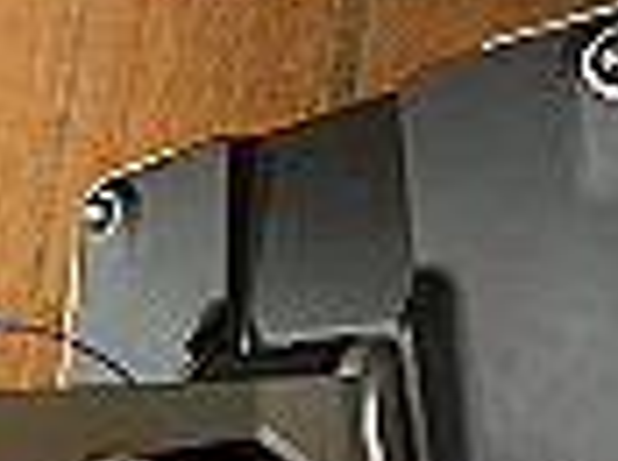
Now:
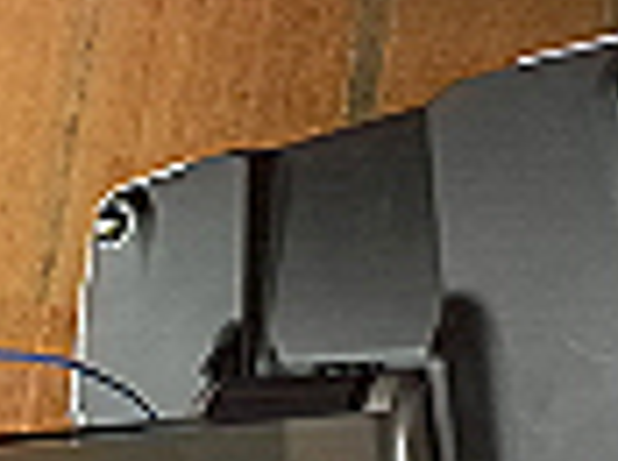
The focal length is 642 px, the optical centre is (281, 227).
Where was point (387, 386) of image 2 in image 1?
[358, 354]
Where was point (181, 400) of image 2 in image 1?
[167, 371]
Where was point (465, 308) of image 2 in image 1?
[435, 280]
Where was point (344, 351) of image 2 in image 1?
[321, 326]
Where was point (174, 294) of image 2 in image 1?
[159, 278]
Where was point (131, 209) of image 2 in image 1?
[116, 196]
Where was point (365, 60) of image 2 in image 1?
[344, 49]
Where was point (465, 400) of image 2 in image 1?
[433, 367]
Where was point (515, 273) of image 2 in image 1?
[480, 246]
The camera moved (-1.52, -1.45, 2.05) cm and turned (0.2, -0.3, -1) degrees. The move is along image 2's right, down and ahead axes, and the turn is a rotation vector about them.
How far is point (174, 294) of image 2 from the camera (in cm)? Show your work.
Same point in image 1: (159, 278)
Lens distortion: small
Corrected for the turn = (159, 278) rotated by (-0.2, 0.3, 1) degrees = (162, 278)
Parallax in y = 278 − 294 = -16 px
Pixels from centre = 278 − 227 = 51 px
Depth = (focal length × move down − pixels from centre × move ahead) ÷ parallax = (642 × (-1.45) − 51 × 2.05) ÷ (-16) = (-930.9 − 104.55) ÷ (-16) = -1035.45 ÷ (-16) = 64.7 cm
